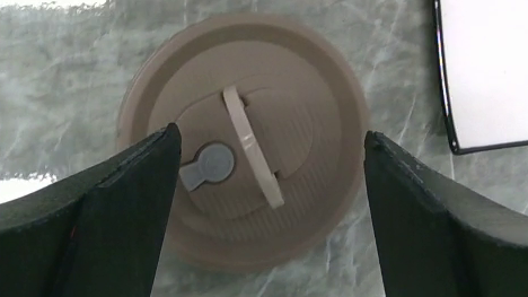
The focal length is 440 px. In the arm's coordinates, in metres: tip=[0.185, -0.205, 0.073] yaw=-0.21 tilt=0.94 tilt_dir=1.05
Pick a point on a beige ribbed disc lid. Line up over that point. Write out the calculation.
Beige ribbed disc lid: at (263, 99)
Where the gripper would land: (255, 133)
Error right in the image ≈ 0.013 m
Error up in the image ≈ 0.011 m
Image right, in the arm's axes = (cos(yaw), sin(yaw)) = (cos(-0.21), sin(-0.21)) = (0.978, -0.208)
Image up, in the arm's axes = (-sin(yaw), cos(yaw)) = (0.208, 0.978)
Move = error right * image right + error up * image up = 0.013 * (0.978, -0.208) + 0.011 * (0.208, 0.978) = (0.015, 0.008) m
Goal = tip + move = (0.185, -0.205) + (0.015, 0.008) = (0.200, -0.197) m
Length of the move = sqrt(0.015^2 + 0.008^2) = 0.017 m
Already lined up (within 0.02 m)? 0.017 < 0.02, so yes
